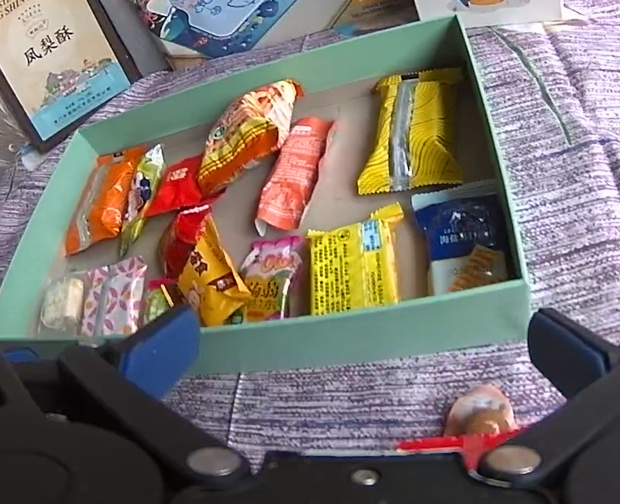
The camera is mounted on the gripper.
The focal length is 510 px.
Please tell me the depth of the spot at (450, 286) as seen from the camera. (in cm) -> 26.3
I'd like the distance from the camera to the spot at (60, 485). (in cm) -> 5.2
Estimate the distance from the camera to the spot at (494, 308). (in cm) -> 22.4
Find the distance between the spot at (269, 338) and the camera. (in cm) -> 26.0
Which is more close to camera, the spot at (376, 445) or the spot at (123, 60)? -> spot at (376, 445)
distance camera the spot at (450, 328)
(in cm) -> 24.1
